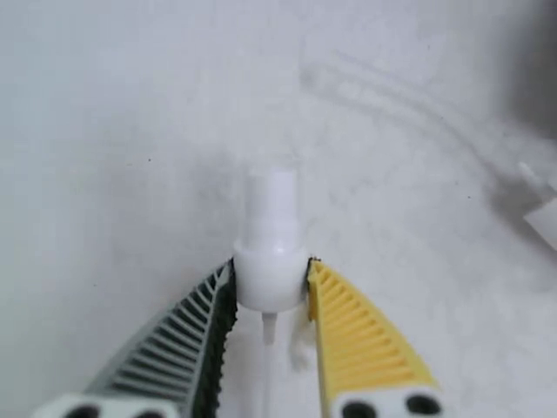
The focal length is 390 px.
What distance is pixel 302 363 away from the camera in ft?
0.523

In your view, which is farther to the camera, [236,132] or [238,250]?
[236,132]

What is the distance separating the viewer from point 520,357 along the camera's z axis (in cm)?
14.4

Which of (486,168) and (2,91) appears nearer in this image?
(486,168)

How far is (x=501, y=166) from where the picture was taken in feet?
0.539

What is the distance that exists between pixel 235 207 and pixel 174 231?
1.24 inches

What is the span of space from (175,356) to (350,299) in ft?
0.162

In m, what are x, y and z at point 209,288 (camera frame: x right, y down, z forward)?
(-0.020, 0.023, 0.116)

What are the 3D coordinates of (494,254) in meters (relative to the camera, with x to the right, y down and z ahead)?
(0.085, 0.017, 0.156)

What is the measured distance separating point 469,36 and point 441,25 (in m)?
0.014

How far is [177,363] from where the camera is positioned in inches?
3.48

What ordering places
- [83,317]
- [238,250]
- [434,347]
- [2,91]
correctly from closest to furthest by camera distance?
1. [238,250]
2. [434,347]
3. [83,317]
4. [2,91]

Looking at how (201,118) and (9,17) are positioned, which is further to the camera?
(9,17)

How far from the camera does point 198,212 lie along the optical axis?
18.7cm

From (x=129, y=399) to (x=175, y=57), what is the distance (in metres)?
0.185

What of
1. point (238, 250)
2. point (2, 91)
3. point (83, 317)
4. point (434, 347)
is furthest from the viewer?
point (2, 91)

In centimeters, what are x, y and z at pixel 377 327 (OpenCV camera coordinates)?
(2.5, 2.9, 9.8)

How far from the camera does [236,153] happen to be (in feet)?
0.628

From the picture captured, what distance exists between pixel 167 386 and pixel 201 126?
0.467 feet

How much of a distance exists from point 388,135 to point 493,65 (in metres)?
0.056

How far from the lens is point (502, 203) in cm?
16.0

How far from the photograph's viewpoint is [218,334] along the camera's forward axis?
0.104 metres

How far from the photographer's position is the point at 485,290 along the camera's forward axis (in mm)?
153
